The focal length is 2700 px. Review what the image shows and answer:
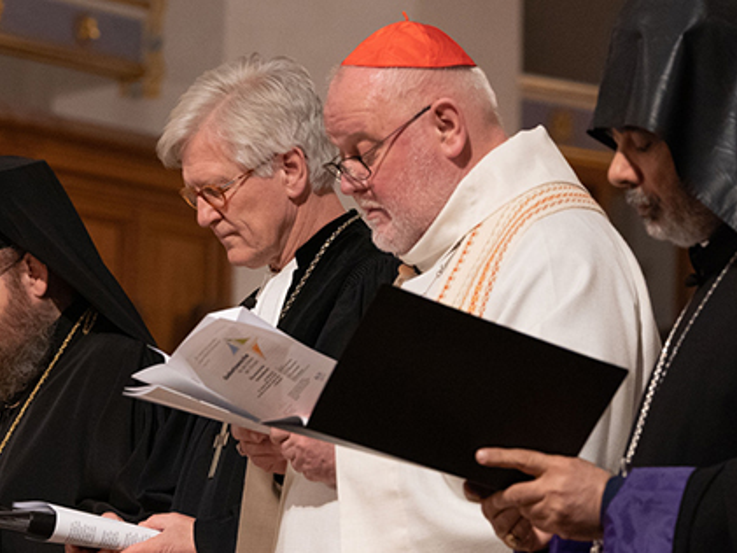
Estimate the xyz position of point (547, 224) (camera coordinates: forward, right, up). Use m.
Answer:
(5.80, 0.38, 0.11)

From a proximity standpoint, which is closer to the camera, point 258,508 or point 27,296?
point 258,508

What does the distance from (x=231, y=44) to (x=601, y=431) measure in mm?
10042

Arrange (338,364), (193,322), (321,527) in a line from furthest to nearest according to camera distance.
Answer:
(193,322) → (321,527) → (338,364)

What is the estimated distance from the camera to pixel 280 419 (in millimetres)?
4782

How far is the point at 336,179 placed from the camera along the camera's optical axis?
7.89 metres

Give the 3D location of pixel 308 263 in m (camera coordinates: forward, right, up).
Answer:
(7.55, -0.17, 0.04)

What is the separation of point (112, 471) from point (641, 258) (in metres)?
14.6

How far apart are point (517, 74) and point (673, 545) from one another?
12.0m

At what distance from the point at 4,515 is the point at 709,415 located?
8.71 ft

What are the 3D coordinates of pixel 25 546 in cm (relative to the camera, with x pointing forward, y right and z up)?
(795, -101, -80)

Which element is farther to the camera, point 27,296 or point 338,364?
point 27,296

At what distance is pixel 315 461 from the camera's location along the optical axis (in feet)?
19.6

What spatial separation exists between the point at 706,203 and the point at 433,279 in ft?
5.98

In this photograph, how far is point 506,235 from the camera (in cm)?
589

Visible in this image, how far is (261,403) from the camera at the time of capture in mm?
5114

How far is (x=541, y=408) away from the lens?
13.9ft

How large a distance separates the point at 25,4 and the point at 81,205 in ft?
4.68

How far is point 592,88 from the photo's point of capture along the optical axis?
2002 cm

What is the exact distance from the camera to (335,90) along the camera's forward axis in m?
6.71

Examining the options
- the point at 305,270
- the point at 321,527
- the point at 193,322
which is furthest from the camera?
the point at 193,322

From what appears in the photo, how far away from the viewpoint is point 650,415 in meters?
4.69

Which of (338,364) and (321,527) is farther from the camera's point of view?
(321,527)
